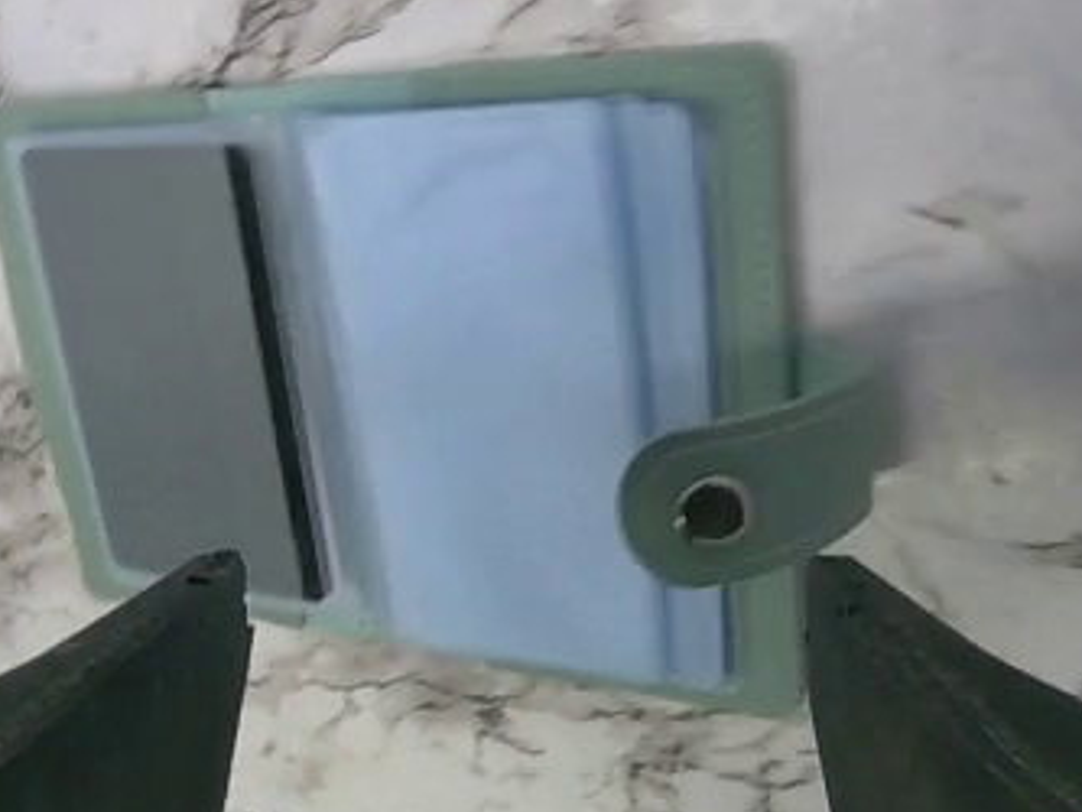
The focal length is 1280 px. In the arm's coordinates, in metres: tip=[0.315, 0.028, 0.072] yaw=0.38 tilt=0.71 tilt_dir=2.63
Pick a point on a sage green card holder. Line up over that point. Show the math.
Sage green card holder: at (160, 245)
Going straight down, the gripper lands at: (714, 434)
Offset right in the picture: about -0.100 m
Offset up in the picture: about 0.024 m
Picture right, in the arm's axes = (cos(yaw), sin(yaw)) = (cos(0.38), sin(0.38)) = (0.929, 0.371)
Picture up, in the arm's axes = (-sin(yaw), cos(yaw)) = (-0.371, 0.929)
Move = offset right * picture right + offset up * picture up = -0.100 * (0.929, 0.371) + 0.024 * (-0.371, 0.929) = (-0.102, -0.015) m
New position = tip + move = (0.315, 0.028) + (-0.102, -0.015) = (0.213, 0.013) m
Length of the move = sqrt((-0.102)^2 + (-0.015)^2) = 0.103 m
Lined up already (within 0.02 m)? 0.103 >= 0.02, so no
